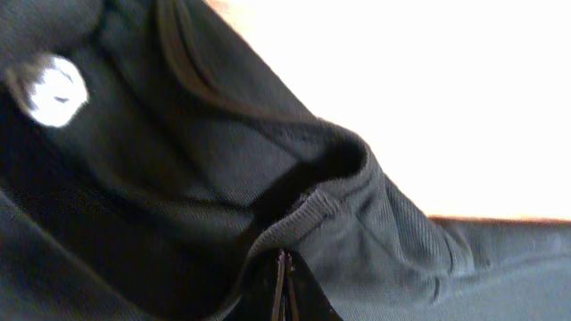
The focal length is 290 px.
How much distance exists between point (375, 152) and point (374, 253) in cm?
3.8

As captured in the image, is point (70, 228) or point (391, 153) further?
point (391, 153)

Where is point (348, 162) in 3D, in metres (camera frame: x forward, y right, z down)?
(0.103, 0.022, 0.000)

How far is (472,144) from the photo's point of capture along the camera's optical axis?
12.1cm

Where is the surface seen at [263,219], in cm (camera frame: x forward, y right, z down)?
(9.9, -0.8, 2.0)

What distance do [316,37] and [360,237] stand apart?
7.4cm

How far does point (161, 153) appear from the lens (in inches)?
3.57

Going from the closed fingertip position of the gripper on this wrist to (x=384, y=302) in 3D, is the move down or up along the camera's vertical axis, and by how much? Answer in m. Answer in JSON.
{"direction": "down", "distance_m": 0.023}

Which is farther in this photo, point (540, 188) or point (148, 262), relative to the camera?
point (540, 188)

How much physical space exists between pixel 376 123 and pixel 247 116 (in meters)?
0.050

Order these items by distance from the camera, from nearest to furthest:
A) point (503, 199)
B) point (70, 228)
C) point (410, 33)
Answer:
point (70, 228), point (410, 33), point (503, 199)

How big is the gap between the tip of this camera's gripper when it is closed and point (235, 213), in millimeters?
23

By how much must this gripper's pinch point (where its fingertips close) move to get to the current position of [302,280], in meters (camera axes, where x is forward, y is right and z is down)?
(-0.025, 0.005, -0.005)

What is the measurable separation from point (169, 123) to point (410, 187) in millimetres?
94

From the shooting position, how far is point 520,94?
0.122 meters

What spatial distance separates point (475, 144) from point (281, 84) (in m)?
0.087

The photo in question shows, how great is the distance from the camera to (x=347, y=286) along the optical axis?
110 mm

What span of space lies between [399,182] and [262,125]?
0.061 m

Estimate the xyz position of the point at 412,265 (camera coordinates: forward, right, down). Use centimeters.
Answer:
(11.4, 5.0, 4.1)

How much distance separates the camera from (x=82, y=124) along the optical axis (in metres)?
0.083

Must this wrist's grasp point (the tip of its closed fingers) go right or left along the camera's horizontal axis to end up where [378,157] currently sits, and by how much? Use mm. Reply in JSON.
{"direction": "right", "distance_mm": 37}

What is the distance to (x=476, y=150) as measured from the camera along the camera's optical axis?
0.400 feet

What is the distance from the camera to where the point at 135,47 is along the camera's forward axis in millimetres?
84

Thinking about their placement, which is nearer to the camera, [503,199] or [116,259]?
[116,259]

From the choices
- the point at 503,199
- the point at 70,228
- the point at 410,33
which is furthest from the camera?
the point at 503,199

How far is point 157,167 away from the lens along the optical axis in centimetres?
9.1

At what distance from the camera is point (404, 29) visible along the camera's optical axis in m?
0.107
